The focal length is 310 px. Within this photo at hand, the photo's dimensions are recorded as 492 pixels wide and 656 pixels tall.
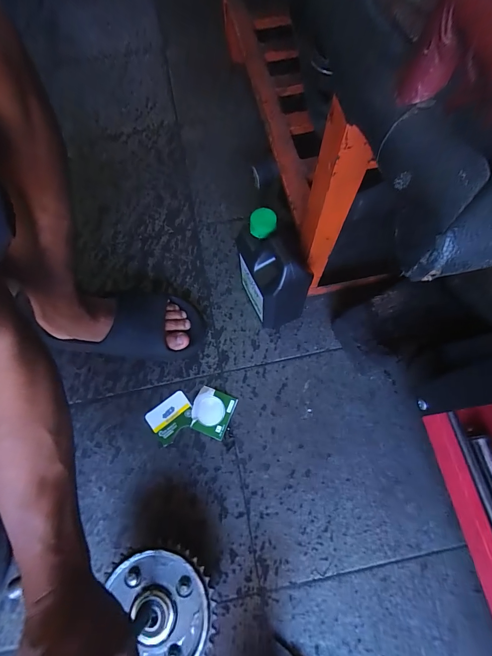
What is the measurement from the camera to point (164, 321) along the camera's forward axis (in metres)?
0.510

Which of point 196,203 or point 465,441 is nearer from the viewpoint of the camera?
point 465,441

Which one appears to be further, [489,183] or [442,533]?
[442,533]

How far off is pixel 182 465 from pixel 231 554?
0.439ft

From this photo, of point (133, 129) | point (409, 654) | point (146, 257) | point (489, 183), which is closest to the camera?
point (489, 183)

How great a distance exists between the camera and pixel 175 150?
2.232 feet

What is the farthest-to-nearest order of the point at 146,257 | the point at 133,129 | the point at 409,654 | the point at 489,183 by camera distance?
the point at 133,129
the point at 146,257
the point at 409,654
the point at 489,183

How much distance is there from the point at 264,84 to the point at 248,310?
39.8 cm

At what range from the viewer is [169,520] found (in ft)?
1.451

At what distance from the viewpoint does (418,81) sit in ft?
0.555

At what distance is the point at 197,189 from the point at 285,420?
48.0 cm

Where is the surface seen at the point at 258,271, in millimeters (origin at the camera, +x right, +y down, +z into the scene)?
(17, -76, 418)

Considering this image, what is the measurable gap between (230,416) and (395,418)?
0.252 m

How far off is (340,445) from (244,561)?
205 millimetres

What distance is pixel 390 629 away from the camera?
0.387 m

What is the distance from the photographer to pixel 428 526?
1.383 ft

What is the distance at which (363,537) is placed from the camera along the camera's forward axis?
0.422 meters

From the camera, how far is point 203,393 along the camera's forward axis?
19.55 inches

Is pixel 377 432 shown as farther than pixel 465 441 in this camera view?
Yes

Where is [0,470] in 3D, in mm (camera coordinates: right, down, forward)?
(-217, 126, 274)

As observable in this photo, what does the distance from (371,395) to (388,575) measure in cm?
23.3

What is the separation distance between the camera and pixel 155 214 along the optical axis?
2.043ft

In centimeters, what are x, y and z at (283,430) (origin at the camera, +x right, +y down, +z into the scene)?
(5.7, 15.6, 47.3)
